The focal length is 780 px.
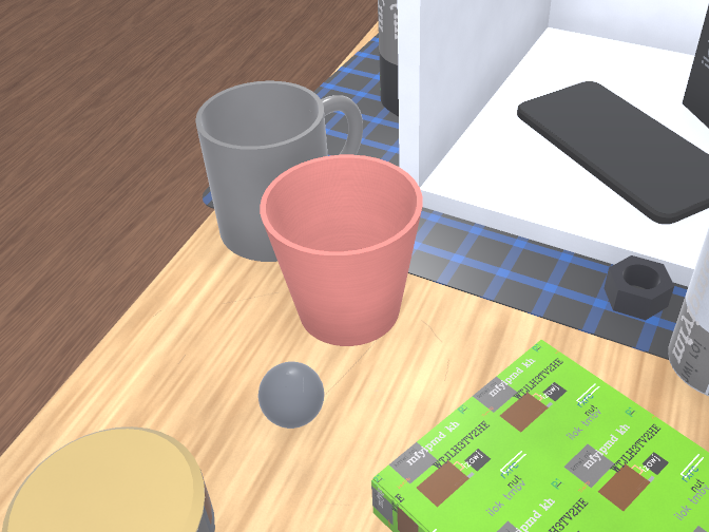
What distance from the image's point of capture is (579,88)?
58.6cm

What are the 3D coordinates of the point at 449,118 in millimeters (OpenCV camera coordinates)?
(65, -100, 529)

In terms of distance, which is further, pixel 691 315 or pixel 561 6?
pixel 561 6

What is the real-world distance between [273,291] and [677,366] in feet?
0.760

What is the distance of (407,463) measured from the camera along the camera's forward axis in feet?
1.139

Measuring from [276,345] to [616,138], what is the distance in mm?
277

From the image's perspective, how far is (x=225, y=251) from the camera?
1.650 feet

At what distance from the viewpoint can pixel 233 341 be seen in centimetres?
44.5

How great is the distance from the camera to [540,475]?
33.9cm

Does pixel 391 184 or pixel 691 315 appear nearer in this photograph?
pixel 691 315

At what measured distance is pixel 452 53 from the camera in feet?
1.624

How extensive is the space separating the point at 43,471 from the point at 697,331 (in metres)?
0.313

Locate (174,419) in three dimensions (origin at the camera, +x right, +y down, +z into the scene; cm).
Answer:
(-9.4, 8.0, 40.7)

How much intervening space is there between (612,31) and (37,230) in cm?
170.3

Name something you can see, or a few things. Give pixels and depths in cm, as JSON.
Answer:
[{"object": "nut", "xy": [643, 279], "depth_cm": 45.5}, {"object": "cup", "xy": [344, 221], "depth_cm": 45.7}, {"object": "mug", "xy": [260, 166], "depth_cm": 44.2}]

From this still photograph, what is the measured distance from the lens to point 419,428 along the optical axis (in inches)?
15.56

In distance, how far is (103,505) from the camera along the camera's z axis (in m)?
0.333
